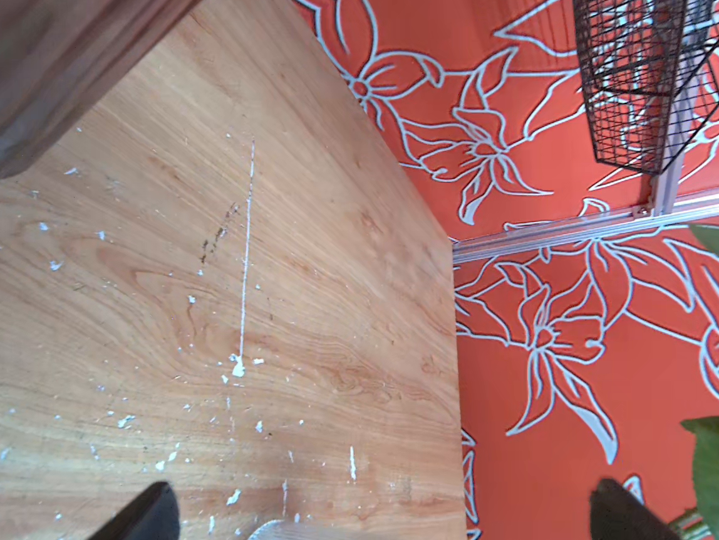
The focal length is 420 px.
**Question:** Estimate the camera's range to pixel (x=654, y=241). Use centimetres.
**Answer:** ~75.9 cm

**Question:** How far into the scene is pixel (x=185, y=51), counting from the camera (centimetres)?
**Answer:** ~30.4 cm

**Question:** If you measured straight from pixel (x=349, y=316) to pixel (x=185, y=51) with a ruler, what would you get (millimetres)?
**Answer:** ~267 mm

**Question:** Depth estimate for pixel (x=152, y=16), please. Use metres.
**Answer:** ~0.112 m

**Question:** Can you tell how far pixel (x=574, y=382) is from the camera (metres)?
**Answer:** ~0.741 m

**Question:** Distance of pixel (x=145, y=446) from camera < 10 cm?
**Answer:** nope

